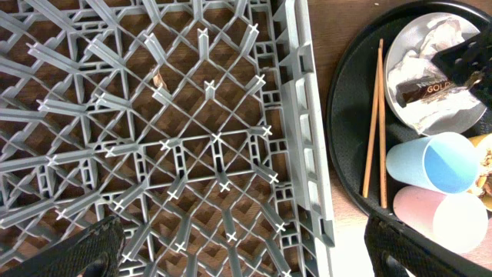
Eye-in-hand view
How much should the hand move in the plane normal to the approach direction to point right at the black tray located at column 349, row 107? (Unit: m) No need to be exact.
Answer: right 0.16, down 0.05
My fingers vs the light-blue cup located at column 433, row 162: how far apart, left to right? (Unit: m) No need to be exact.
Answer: right 0.26
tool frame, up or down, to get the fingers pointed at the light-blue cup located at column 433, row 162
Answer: down
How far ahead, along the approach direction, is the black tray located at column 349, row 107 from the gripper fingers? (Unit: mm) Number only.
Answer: 287
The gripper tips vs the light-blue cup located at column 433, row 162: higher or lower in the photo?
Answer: lower
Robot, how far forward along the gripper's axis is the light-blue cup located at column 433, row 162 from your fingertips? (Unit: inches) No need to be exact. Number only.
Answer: 9
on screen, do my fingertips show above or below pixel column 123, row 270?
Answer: above
